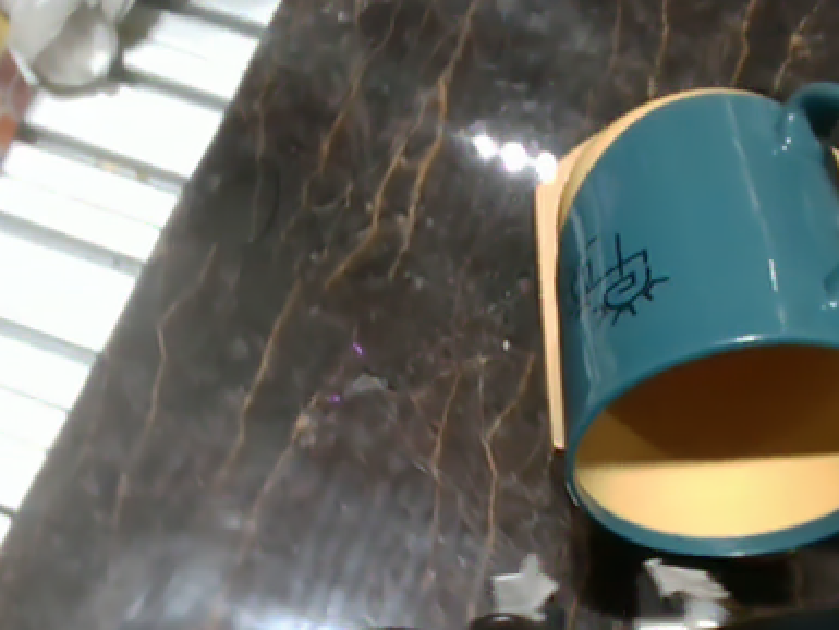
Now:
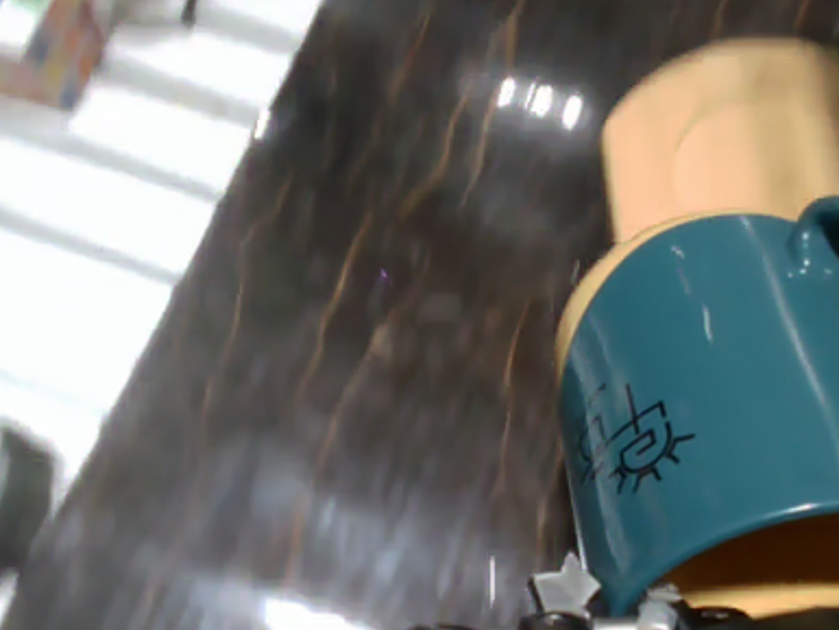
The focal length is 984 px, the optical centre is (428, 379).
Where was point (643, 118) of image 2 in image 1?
hidden
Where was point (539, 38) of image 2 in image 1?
[472, 94]
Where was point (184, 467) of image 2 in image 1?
[94, 564]
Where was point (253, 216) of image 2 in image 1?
[174, 291]
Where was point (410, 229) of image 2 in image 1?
[338, 302]
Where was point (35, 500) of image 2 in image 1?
out of view
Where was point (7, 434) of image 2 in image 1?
out of view
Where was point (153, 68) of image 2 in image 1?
[72, 137]
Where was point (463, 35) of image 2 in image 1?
[396, 95]
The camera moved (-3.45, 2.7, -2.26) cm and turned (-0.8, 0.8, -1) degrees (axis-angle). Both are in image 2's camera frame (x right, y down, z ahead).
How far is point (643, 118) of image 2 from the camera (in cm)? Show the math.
In image 1: hidden, so can't triangulate
Depth by eye ≈ 44.1 cm
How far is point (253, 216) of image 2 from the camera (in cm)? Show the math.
In image 1: (174, 291)
Lens distortion: small
With the camera's turn undone = (174, 291) rotated by (0.8, -0.8, 1) degrees = (161, 272)
Shift in x = 161 - 253 = -92 px
Pixels from centre = 161 - 428 = -267 px
Depth = (focal length × move right - pixels from centre × move ahead) / shift = (984 × (-3.45) - (-267) × (-2.26)) / (-92) = (-3394.8 - 603.42) / (-92) = -3998.22 / (-92) = 43.5 cm
